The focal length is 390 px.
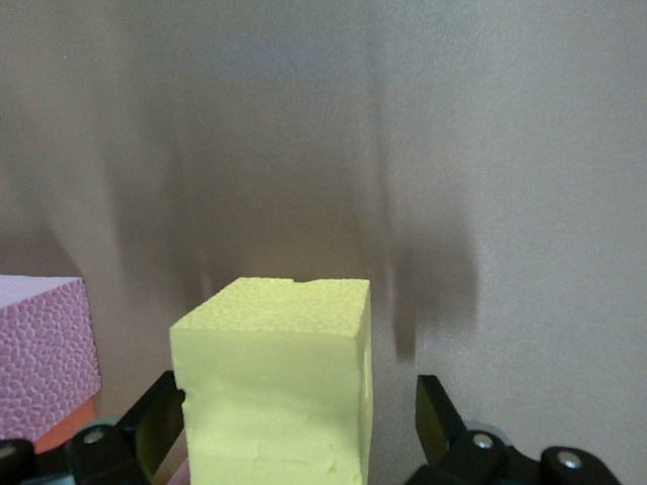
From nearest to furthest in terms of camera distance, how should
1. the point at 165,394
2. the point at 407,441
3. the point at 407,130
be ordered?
the point at 165,394
the point at 407,130
the point at 407,441

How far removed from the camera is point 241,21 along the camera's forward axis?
0.504 ft

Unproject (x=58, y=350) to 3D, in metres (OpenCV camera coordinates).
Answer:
(-0.119, 0.046, 0.172)

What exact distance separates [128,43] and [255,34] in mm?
55

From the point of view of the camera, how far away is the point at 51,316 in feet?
0.56

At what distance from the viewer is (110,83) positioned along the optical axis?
6.55 inches

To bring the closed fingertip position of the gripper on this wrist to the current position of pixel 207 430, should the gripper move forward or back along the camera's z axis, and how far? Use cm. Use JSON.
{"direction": "back", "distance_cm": 4.0}

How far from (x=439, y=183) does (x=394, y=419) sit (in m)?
0.11

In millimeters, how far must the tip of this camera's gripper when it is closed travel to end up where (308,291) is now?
46

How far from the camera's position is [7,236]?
0.19 metres

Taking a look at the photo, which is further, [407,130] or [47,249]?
[47,249]

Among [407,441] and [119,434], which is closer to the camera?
[119,434]

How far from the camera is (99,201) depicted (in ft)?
0.58

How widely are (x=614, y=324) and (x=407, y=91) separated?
12.4 cm

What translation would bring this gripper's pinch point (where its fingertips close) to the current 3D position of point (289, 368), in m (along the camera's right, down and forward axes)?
(-0.001, -0.027, -0.049)

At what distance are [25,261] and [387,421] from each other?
191 mm

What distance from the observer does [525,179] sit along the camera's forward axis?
0.15m

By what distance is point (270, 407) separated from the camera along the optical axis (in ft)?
0.39

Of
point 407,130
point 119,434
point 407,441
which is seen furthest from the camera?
point 407,441

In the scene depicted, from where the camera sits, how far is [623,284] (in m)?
0.15

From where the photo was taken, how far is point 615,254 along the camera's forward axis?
0.15m

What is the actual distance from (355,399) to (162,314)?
113 millimetres

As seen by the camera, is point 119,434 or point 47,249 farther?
point 47,249

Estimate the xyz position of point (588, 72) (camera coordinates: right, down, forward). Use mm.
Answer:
(94, -63, 139)

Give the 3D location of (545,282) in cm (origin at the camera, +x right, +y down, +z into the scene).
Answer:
(8.8, 1.4, 15.6)

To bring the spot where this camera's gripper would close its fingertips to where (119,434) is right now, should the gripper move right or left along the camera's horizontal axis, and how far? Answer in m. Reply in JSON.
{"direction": "left", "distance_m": 0.047}

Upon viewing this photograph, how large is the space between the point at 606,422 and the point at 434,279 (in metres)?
0.10
